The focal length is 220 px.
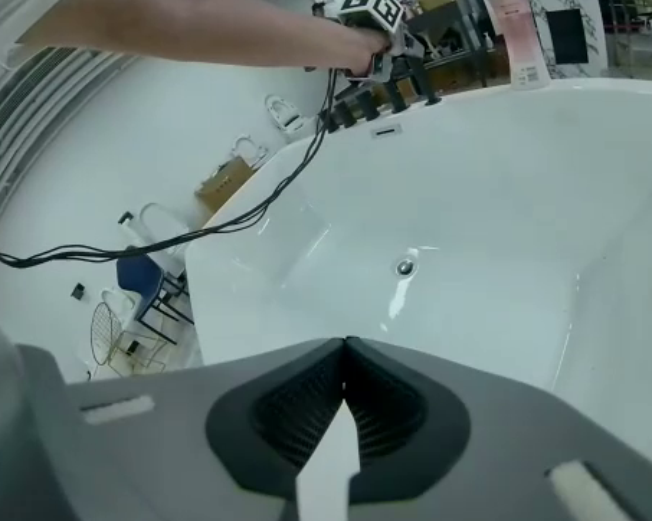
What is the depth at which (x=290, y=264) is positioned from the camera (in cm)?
112.9

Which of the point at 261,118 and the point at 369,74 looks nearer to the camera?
the point at 369,74

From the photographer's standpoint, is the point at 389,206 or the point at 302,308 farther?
the point at 302,308

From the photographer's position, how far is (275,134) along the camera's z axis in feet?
9.567

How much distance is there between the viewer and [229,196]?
208.5 cm

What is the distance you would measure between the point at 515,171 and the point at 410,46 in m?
0.349

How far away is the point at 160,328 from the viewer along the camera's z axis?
2.267 m

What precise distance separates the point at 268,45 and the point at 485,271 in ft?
2.351

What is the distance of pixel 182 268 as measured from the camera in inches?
107.36

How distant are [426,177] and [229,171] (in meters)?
2.072

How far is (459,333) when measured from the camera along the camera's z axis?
53.6 cm

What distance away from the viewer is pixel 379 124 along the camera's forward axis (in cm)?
54.2

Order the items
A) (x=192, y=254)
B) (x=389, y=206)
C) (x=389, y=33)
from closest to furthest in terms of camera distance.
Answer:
1. (x=389, y=33)
2. (x=389, y=206)
3. (x=192, y=254)

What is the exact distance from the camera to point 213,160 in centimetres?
257.2

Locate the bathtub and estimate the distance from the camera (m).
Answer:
(536,205), 0.357 m

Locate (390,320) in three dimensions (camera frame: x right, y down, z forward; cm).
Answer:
(21.0, 20.1, 69.2)

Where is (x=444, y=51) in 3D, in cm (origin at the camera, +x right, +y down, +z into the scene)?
(126.0, -228.7, 152.4)

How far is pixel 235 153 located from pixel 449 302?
2870 millimetres
